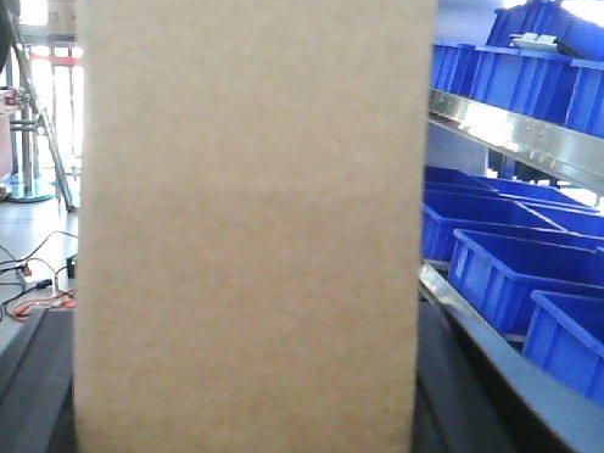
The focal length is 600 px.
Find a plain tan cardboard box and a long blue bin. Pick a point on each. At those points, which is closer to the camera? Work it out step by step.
Plain tan cardboard box: pixel (256, 39), depth ≈ 7.5 cm
Long blue bin: pixel (576, 331), depth ≈ 109.1 cm
Depths: 7.5 < 109.1
Closer to the camera: plain tan cardboard box
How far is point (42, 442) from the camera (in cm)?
7.1
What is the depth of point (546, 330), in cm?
119.1
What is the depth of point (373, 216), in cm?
7.7
